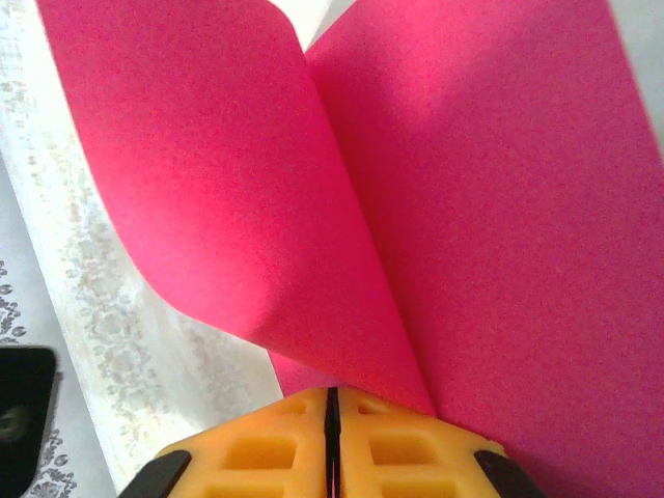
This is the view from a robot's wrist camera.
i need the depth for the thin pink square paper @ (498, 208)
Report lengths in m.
0.058 m
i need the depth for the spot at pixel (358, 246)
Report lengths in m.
0.077 m
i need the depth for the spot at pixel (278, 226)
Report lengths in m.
0.069 m
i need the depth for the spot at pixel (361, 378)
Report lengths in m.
0.076 m
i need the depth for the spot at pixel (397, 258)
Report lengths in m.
0.075 m
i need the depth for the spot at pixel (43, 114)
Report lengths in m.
0.275 m
